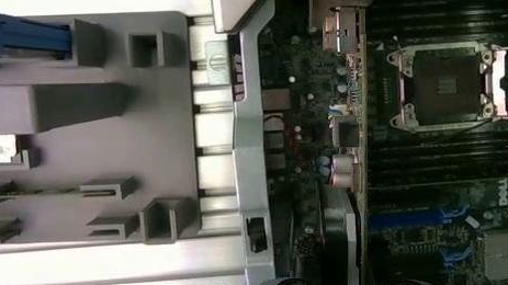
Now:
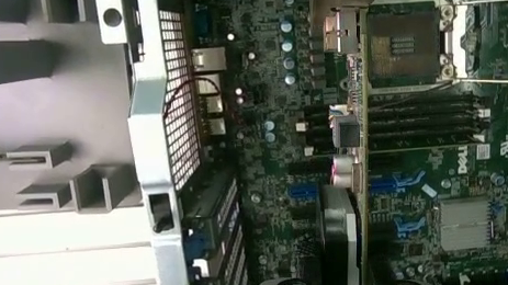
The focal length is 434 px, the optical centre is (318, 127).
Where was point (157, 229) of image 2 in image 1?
[253, 250]
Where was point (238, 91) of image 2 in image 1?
[297, 128]
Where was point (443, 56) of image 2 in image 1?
[484, 96]
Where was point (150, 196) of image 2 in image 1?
[248, 220]
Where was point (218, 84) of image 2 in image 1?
[284, 122]
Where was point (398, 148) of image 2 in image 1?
[442, 181]
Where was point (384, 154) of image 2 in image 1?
[430, 186]
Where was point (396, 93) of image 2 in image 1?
[441, 130]
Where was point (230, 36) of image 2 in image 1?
[292, 79]
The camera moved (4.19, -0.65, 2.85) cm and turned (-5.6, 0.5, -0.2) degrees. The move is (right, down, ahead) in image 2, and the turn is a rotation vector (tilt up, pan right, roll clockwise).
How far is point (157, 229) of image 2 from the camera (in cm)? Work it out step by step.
Same point in image 1: (253, 250)
Lens distortion: small
Without the rotation = (253, 250) rotated by (5.6, -0.5, 0.2) degrees = (250, 205)
Disparity in x = 250 - 157 = 93 px
Pixels from centre = 250 - 318 = -68 px
Depth = (focal length * move right - pixels from centre * move ahead) / disparity = (434 * 4.19 - (-68) * 2.85) / 93 = (1818.46 - (-193.8)) / 93 = 2012.26 / 93 = 21.6 cm
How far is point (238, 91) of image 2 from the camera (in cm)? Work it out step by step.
Same point in image 1: (297, 128)
Lens distortion: small
Without the rotation = (297, 128) rotated by (5.6, -0.5, 0.2) degrees = (293, 85)
Disparity in x = 293 - 238 = 55 px
Pixels from centre = 293 - 318 = -25 px
Depth = (focal length * move right - pixels from centre * move ahead) / disparity = (434 * 4.19 - (-25) * 2.85) / 55 = (1818.46 - (-71.25)) / 55 = 1889.71 / 55 = 34.4 cm
